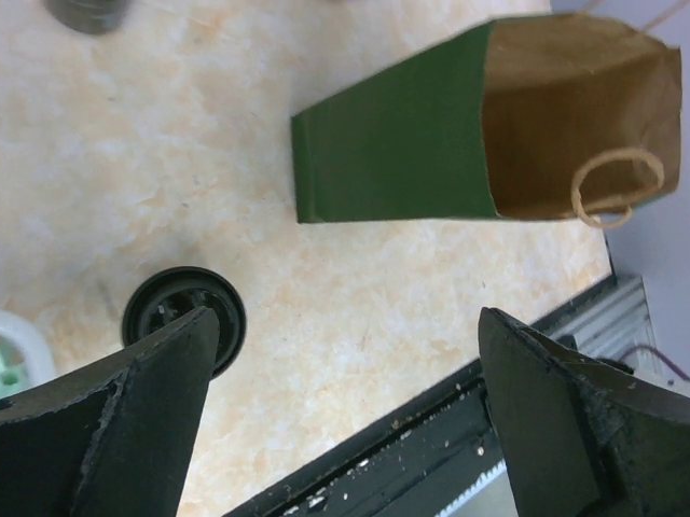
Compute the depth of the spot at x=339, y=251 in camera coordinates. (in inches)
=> 20.2 in
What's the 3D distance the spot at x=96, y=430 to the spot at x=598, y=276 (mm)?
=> 812 mm
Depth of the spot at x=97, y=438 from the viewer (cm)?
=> 7.9 cm
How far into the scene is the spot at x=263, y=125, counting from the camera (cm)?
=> 47.4 cm
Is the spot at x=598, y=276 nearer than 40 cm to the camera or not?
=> No
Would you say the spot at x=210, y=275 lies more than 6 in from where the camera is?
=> Yes
